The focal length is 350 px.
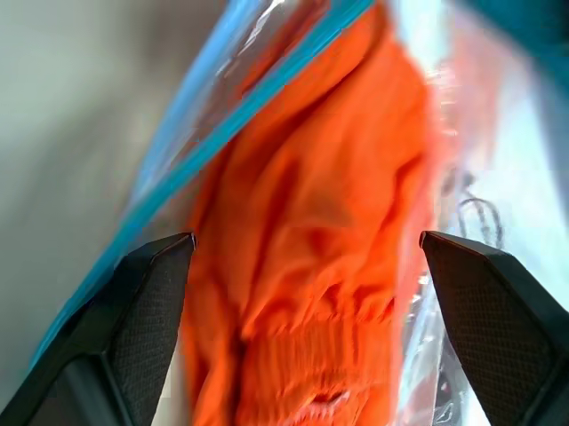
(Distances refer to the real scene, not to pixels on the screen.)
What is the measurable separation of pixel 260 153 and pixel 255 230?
0.079ft

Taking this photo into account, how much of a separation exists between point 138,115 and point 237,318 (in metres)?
0.075

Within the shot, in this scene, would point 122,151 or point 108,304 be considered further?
point 122,151

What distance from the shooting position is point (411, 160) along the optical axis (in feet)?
0.485

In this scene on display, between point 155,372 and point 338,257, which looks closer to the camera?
point 155,372

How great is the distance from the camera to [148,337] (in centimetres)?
7.1

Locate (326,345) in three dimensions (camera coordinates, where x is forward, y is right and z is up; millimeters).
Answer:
(118, 15, -45)

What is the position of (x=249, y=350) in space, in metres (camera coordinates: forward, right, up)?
(0.112, -0.010, -0.044)

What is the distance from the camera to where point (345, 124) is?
0.117 meters

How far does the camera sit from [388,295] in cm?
13.2

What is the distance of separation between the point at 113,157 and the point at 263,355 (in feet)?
0.261

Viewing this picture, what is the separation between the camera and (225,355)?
110 mm

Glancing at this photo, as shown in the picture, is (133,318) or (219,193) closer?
(133,318)

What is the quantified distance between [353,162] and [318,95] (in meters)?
0.026

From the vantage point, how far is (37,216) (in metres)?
0.097

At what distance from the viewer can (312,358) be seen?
11.5cm

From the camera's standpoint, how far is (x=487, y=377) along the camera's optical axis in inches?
2.83

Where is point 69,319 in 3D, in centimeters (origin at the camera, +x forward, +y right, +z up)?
(6.1, -3.7, -1.9)

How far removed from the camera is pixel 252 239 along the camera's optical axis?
110mm

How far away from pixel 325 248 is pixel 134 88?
0.083 metres
